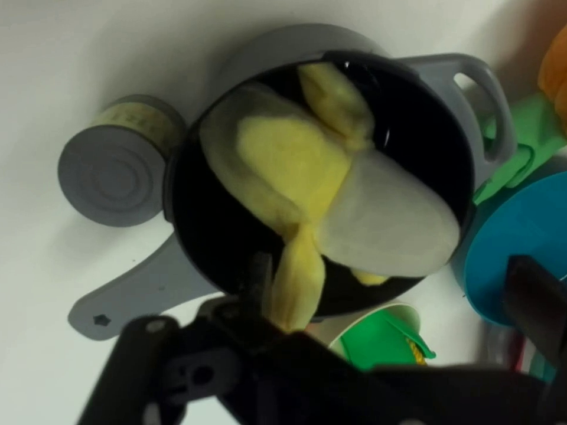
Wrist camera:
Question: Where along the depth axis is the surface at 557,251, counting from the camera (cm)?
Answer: 28 cm

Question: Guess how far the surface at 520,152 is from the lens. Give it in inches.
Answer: 8 in

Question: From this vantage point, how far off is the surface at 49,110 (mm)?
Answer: 220 mm

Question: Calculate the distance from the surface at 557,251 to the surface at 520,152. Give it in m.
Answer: 0.11 m

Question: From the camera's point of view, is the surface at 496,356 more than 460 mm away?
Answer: nope

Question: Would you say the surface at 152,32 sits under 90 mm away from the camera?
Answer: nope

